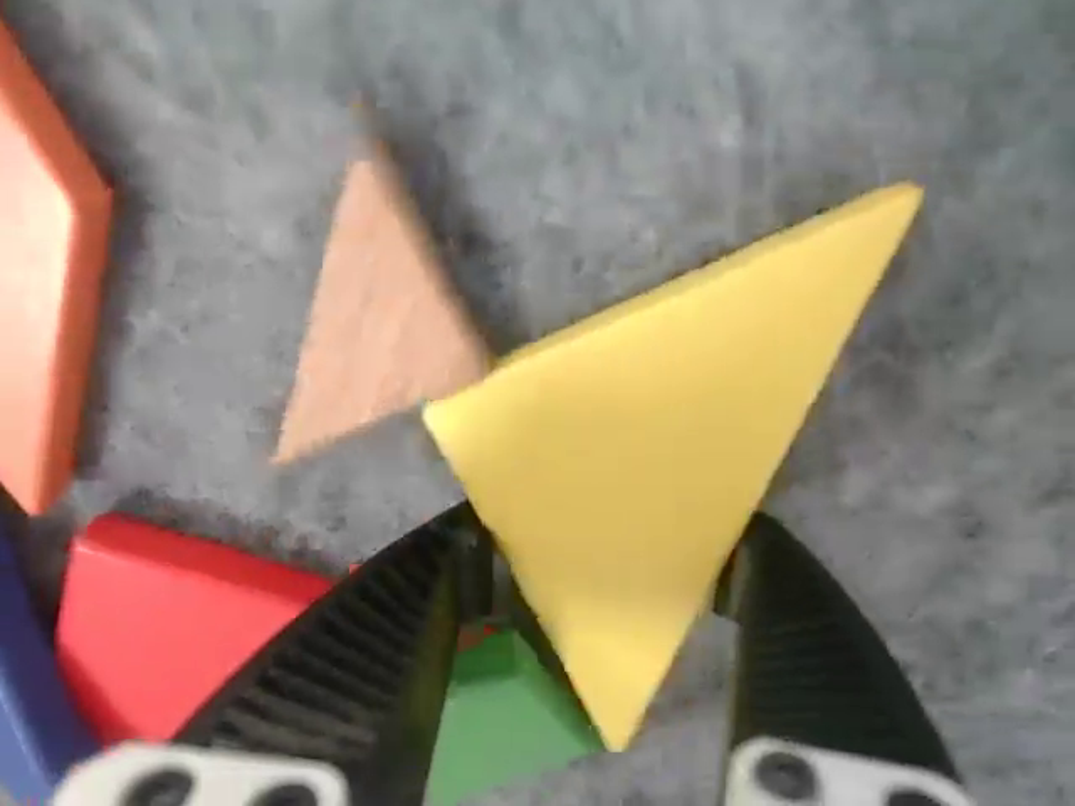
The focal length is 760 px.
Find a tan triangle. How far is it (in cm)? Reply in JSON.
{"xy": [378, 321], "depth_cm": 10.1}
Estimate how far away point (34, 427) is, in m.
0.105
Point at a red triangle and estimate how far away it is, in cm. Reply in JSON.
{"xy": [170, 623], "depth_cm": 11.8}
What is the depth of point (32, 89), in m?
0.090
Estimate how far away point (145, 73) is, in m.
0.095
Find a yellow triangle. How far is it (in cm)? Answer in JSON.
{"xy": [655, 444], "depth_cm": 10.4}
